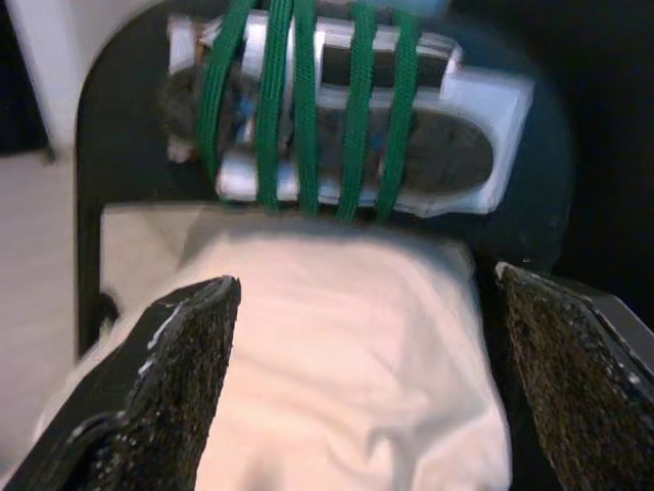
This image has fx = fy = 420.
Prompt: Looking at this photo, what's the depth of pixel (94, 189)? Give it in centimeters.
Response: Roughly 37.8 cm

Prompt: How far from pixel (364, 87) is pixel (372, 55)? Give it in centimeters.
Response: Roughly 2.6 cm

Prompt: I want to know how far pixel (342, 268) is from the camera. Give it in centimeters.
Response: Roughly 37.1 cm

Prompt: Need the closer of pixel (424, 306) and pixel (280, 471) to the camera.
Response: Pixel (280, 471)

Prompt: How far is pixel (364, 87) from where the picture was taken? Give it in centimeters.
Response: Roughly 32.8 cm

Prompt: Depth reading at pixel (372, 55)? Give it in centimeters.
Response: Roughly 32.8 cm

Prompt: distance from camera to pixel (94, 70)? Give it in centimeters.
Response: Roughly 34.0 cm

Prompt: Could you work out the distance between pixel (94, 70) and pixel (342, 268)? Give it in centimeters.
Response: Roughly 26.7 cm

